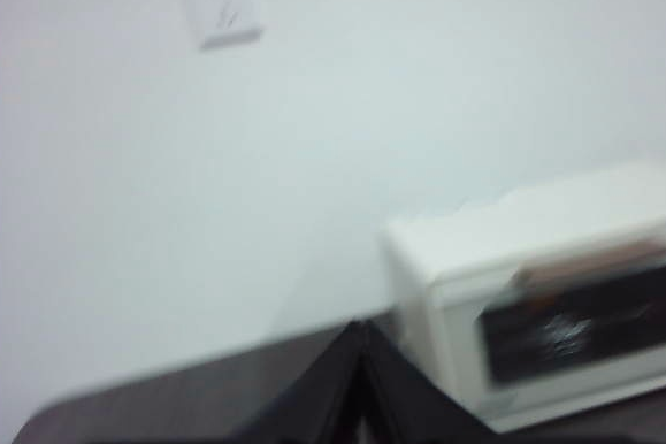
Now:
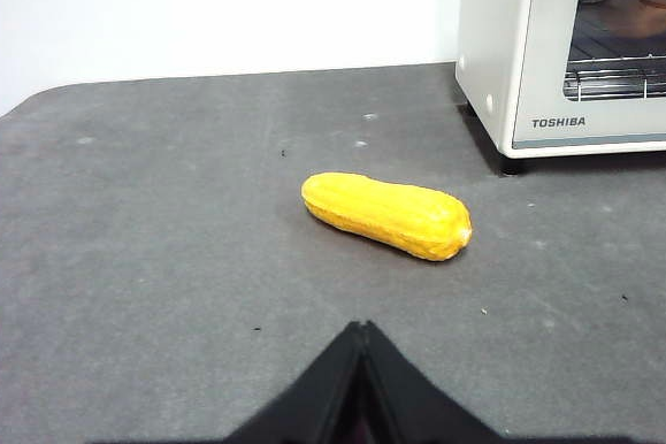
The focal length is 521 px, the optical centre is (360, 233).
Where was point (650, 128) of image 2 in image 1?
[563, 393]
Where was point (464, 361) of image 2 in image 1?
out of view
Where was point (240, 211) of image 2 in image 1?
out of view
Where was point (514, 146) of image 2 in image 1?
hidden
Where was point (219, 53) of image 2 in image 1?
[194, 345]
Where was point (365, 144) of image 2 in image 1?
hidden
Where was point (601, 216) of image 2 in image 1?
out of view
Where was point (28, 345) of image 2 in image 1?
out of view
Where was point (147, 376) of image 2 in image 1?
out of view
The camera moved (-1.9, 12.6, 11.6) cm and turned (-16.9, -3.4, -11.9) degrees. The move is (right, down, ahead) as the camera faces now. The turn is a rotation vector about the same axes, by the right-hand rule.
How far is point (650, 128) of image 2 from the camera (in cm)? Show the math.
Match in image 1: (563, 393)
Lens distortion: small
Without the rotation = (563, 393) rotated by (16.9, 3.4, 11.9) degrees = (566, 277)
Disparity in y = 277 − 128 = 149 px
Pixels from centre = 277 − 233 = 44 px
Depth = (focal length × move down − pixels from centre × move ahead) ÷ disparity = (521 × 12.6 − 44 × 11.6) ÷ 149 = (6564.6 − 510.4) ÷ 149 = 6054.2 ÷ 149 = 40.6 cm
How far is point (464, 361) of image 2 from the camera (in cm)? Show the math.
Match in image 1: out of view, so can't triangulate
Depth by eye ≈ 27.4 cm
